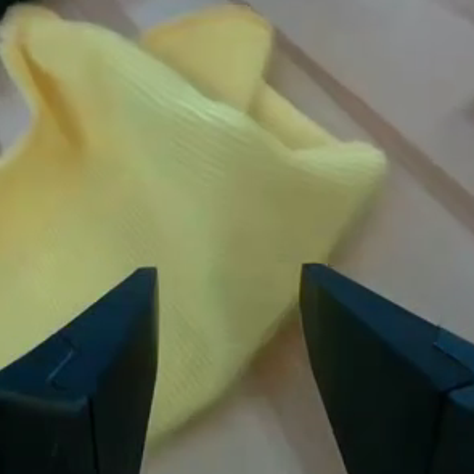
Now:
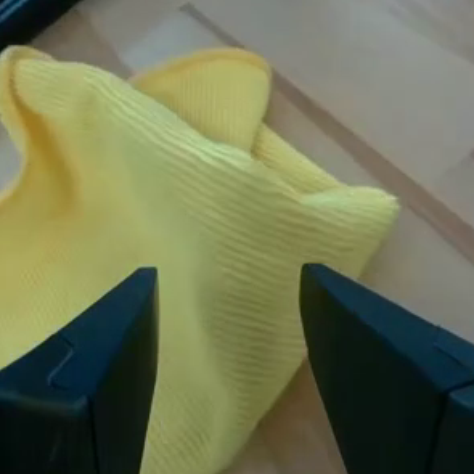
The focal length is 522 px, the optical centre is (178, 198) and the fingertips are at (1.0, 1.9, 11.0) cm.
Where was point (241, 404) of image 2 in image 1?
[238, 339]
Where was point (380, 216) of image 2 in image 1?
[367, 169]
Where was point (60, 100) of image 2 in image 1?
[69, 62]
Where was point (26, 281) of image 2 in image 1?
[41, 231]
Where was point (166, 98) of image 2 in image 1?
[170, 57]
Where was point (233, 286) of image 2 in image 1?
[231, 236]
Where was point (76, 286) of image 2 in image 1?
[87, 236]
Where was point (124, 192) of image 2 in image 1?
[132, 148]
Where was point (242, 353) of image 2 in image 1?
[240, 296]
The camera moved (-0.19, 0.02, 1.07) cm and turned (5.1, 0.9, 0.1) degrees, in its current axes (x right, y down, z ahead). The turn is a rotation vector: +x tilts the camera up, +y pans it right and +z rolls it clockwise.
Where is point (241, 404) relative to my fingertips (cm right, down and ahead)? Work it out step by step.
Same point in image 1: (238, 339)
Lens distortion: small
Without the rotation = (238, 339) rotated by (-5.1, -0.9, -0.1) degrees = (232, 390)
Shift in y = 390 − 404 = -14 px
Pixels from centre = 390 − 198 = 192 px
Depth = (focal length × move down − pixels from centre × move ahead) ÷ shift = (522 × 0.02 − 192 × 1.07) ÷ (-14) = (10.44 − 205.44) ÷ (-14) = -195 ÷ (-14) = 13.9 cm
Right of the camera = (x − centre x) × depth ÷ focal length = (241 − 178) × 13.9 ÷ 522 = 1.7 cm
Down from the camera = (y − centre y) × depth ÷ focal length = (404 − 198) × 13.9 ÷ 522 = 5.5 cm
Offset = (right, down, depth) − fingertips = (1.7, 5.5, 13.9) − (1.0, 1.9, 11.0) = (0.7, 3.6, 2.9) cm
Would closing now pinch that exact spot? no
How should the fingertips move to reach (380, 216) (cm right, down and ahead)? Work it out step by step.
Same point in image 1: (367, 169)
Lens distortion: small
Without the rotation = (367, 169) rotated by (-5.1, -0.9, -0.1) degrees = (358, 215)
Shift in x = 358 − 380 = -22 px
Pixels from centre = 358 − 178 = 180 px
Depth = (focal length × move right − pixels from centre × move ahead) ÷ shift = (522 × (-0.19) − 180 × 1.07) ÷ (-22) = (-99.18 − 192.6) ÷ (-22) = -291.78 ÷ (-22) = 13.3 cm
Right of the camera = (x − centre x) × depth ÷ focal length = (380 − 178) × 13.3 ÷ 522 = 5.1 cm
Down from the camera = (y − centre y) × depth ÷ focal length = (216 − 198) × 13.3 ÷ 522 = 0.5 cm
Offset = (right, down, depth) − fingertips = (5.1, 0.5, 13.3) − (1.0, 1.9, 11.0) = (4.1, -1.4, 2.3) cm
Would closing now pinch that exact spot? no
